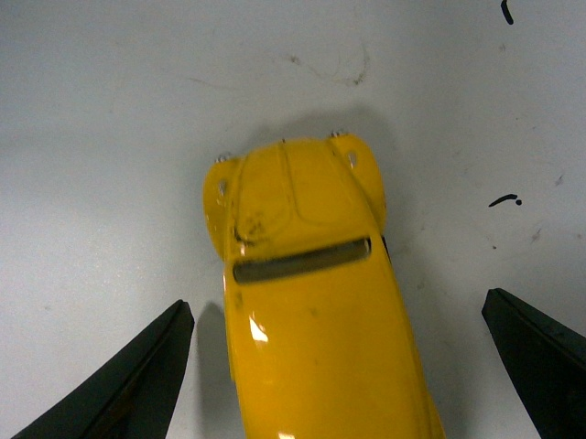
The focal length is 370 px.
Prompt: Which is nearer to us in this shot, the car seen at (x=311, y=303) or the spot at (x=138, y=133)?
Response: the car seen at (x=311, y=303)

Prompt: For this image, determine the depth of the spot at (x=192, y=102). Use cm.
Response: 11 cm

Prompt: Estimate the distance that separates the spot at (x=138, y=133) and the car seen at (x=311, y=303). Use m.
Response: 0.08 m

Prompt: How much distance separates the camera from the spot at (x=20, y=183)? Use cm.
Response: 11 cm

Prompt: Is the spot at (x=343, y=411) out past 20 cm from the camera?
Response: no

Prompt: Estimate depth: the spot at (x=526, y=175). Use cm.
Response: 11 cm

